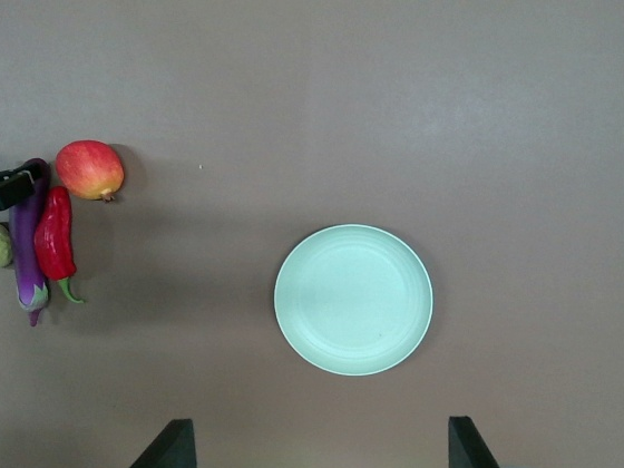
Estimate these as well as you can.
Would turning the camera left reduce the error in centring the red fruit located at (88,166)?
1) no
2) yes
2
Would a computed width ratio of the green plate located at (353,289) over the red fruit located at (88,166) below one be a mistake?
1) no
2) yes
2
